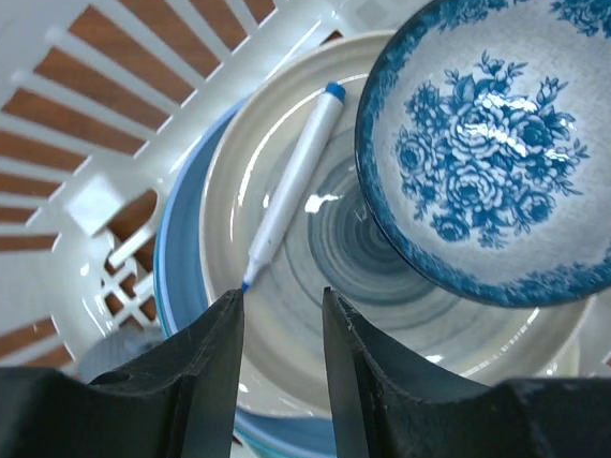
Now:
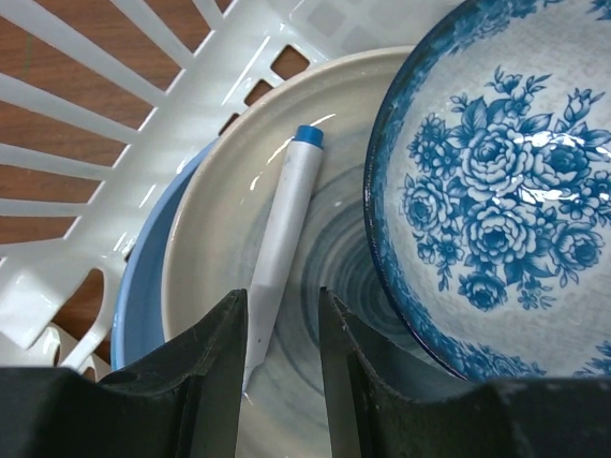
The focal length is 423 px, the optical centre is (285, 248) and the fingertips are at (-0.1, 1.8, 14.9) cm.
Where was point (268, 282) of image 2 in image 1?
[281, 207]
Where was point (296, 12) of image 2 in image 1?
[346, 3]
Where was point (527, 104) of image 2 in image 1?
[508, 86]
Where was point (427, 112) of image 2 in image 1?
[423, 78]
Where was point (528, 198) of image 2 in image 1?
[501, 164]
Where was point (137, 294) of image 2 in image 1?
[182, 198]
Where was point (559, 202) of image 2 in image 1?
[525, 169]
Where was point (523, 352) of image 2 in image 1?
[467, 268]
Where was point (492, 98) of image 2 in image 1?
[479, 77]
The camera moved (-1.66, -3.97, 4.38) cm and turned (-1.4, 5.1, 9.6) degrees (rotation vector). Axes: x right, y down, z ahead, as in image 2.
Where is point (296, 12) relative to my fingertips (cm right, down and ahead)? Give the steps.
In image 1: (346, 3)
Lens distortion: small
Without the rotation = (346, 3) rotated by (1.4, -5.1, -9.6) degrees = (266, -14)
Disparity in x = 266 − 296 = -30 px
Pixels from centre = 266 − 285 = -19 px
Depth = (focal length × move right − pixels from centre × move ahead) ÷ disparity = (423 × (-1.66) − (-19) × 4.38) ÷ (-30) = (-702.18 − (-83.22)) ÷ (-30) = -618.96 ÷ (-30) = 20.6 cm
Right of the camera = (x − centre x) × depth ÷ focal length = (296 − 285) × 20.6 ÷ 423 = 0.5 cm
Down from the camera = (y − centre y) × depth ÷ focal length = (12 − 248) × 20.6 ÷ 423 = -11.5 cm
From the fingertips = (right, down, depth) − fingertips = (0.5, -11.5, 20.6) − (-0.1, 1.8, 14.9) = (0.6, -13.3, 5.7) cm
Between the fingers? no
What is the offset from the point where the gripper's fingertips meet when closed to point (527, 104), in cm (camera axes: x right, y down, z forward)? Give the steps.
In image 1: (508, 86)
Lens distortion: small
Without the rotation = (508, 86) rotated by (1.4, -5.1, -9.6) degrees = (435, 50)
Disparity in x = 435 − 527 = -92 px
Pixels from centre = 435 − 285 = 150 px
Depth = (focal length × move right − pixels from centre × move ahead) ÷ disparity = (423 × (-1.66) − 150 × 4.38) ÷ (-92) = (-702.18 − 657) ÷ (-92) = -1359.18 ÷ (-92) = 14.8 cm
Right of the camera = (x − centre x) × depth ÷ focal length = (527 − 285) × 14.8 ÷ 423 = 8.5 cm
Down from the camera = (y − centre y) × depth ÷ focal length = (104 − 248) × 14.8 ÷ 423 = -5.0 cm
From the fingertips = (right, down, depth) − fingertips = (8.5, -5.0, 14.8) − (-0.1, 1.8, 14.9) = (8.6, -6.8, -0.1) cm
Between the fingers? no
